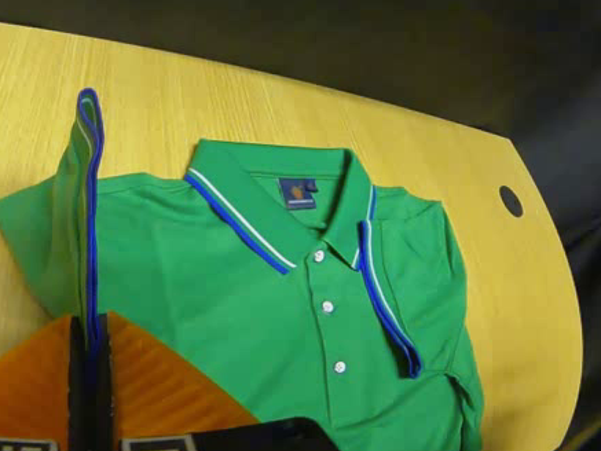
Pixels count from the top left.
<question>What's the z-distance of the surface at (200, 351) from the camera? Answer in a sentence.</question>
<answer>The picture puts the surface at (200, 351) at a depth of 23.3 centimeters.</answer>
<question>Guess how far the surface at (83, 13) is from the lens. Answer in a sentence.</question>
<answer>The range from the camera to the surface at (83, 13) is 27.6 centimeters.</answer>
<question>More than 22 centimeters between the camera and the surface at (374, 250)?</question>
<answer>yes</answer>
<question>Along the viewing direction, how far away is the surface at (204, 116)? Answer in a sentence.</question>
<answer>In this image, the depth of the surface at (204, 116) is roughly 32.9 centimeters.</answer>
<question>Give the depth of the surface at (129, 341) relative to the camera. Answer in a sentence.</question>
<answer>Along the camera's viewing axis, the surface at (129, 341) is 12.8 centimeters out.</answer>
